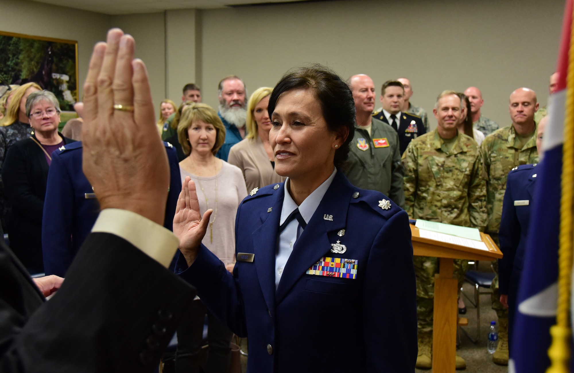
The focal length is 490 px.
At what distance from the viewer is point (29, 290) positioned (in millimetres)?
781

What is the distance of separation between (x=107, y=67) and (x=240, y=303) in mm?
1056

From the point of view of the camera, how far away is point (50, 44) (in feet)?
32.9

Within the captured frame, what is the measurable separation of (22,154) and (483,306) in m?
4.51

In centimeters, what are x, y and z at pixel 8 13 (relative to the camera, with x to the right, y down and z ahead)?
(-531, -330, 934)

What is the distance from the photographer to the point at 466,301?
5238 mm

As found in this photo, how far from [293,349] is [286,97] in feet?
2.67

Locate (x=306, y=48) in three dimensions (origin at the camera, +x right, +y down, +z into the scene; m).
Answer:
(0.38, -2.73, 9.65)

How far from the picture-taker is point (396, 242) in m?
1.45

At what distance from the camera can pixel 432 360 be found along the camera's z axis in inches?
127

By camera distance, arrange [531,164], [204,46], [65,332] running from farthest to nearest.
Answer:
1. [204,46]
2. [531,164]
3. [65,332]

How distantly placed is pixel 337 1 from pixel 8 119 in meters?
6.71

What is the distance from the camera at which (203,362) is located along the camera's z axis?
9.42 ft

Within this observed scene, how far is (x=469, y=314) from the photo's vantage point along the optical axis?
190 inches

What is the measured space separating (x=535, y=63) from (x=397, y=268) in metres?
8.01

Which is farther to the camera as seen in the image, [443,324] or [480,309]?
[480,309]

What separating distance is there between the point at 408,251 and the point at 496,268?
3.17m

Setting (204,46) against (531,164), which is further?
(204,46)

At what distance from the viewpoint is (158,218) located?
767mm

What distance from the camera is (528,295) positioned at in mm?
493

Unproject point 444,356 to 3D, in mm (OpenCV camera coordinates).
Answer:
(892, 964, 2777)

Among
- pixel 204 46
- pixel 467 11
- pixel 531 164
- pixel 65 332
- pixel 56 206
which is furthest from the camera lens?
pixel 204 46
